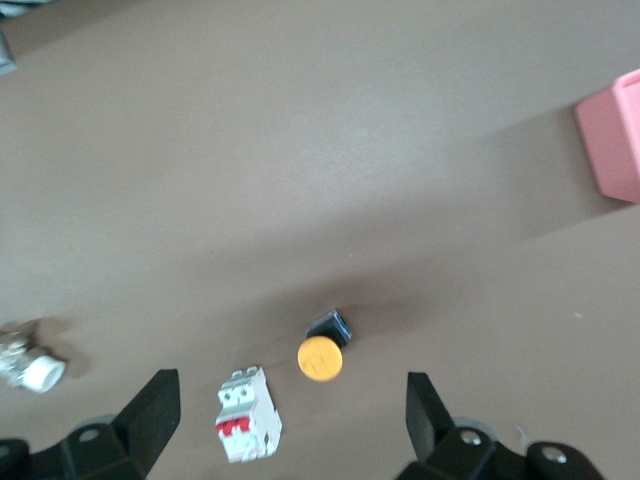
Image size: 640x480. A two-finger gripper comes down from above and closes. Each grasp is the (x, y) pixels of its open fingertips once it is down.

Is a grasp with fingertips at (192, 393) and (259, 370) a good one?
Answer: No

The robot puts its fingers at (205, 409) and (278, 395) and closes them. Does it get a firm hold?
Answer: Yes

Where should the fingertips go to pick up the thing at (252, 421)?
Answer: [[212, 432], [282, 404]]

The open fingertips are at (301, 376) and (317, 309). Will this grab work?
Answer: Yes

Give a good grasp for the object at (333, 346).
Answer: [[292, 339], [353, 352]]

